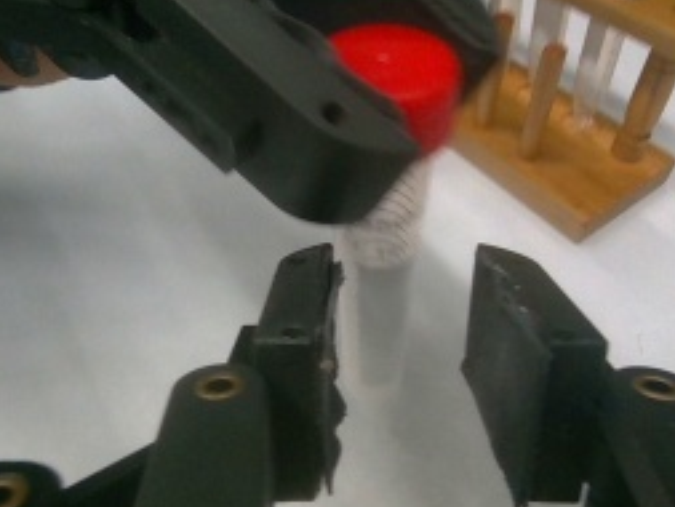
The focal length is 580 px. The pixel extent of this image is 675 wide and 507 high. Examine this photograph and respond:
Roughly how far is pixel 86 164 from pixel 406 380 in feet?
0.66

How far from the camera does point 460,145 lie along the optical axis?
29.4 centimetres

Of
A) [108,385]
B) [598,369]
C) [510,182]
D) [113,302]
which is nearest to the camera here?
[598,369]

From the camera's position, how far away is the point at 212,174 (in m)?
0.30

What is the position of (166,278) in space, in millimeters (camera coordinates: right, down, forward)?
(-74, 11, 254)

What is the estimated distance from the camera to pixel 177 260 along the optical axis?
260 mm

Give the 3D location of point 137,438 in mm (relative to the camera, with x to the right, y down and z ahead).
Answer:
(-71, 66, 207)

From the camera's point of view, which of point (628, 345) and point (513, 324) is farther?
point (628, 345)

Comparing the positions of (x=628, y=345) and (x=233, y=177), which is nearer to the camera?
(x=628, y=345)

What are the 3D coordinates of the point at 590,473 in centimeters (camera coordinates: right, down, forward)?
(3.5, 3.0, 7.8)

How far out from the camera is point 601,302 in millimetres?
239

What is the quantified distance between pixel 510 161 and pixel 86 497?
24.7cm

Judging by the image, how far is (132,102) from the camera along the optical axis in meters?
0.34

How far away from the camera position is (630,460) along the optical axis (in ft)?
0.21

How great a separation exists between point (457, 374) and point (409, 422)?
0.03m

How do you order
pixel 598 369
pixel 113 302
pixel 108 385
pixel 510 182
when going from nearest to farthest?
pixel 598 369, pixel 108 385, pixel 113 302, pixel 510 182

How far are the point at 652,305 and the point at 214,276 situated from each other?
185 mm

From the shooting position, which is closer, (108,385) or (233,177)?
(108,385)

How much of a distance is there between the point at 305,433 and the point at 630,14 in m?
0.22

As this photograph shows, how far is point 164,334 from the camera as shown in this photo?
235 millimetres

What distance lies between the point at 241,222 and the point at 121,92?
0.441 feet

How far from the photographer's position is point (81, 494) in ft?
0.21

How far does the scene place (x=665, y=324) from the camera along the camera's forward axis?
0.23 m
